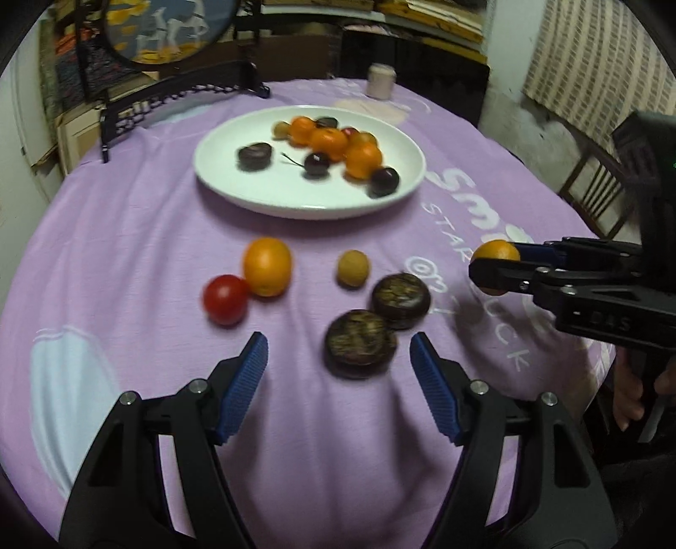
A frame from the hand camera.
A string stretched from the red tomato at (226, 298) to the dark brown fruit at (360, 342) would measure 8.2 centimeters.
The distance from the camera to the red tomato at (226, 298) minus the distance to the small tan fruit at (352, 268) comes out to -3.1 centimeters.
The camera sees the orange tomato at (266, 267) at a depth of 15.7 centimeters.
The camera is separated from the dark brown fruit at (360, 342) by 13.9 centimeters.
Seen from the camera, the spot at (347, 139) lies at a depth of 27.3 centimeters.
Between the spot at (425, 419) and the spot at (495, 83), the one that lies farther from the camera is the spot at (495, 83).
